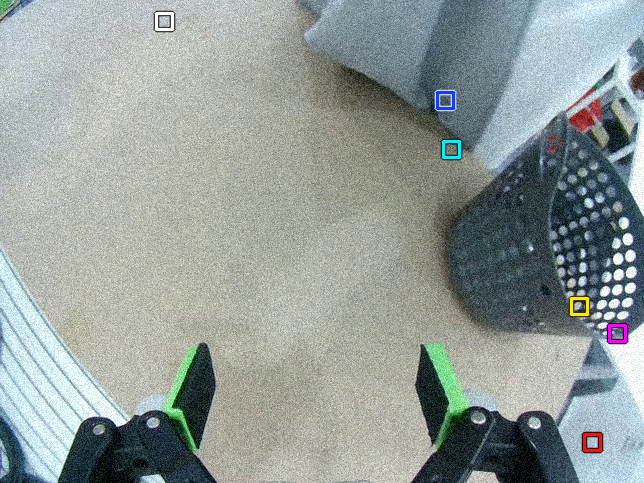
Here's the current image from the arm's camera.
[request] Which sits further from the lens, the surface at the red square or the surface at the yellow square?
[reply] the surface at the red square
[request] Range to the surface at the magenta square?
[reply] about 31.0 centimetres
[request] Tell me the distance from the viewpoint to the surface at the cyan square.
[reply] about 52.3 centimetres
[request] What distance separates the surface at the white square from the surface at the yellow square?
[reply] about 74.8 centimetres
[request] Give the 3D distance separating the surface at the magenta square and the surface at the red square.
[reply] about 139.0 centimetres
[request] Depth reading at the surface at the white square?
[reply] about 45.4 centimetres
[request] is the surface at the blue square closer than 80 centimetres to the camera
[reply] yes
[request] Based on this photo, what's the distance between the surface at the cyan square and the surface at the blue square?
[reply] about 8.0 centimetres
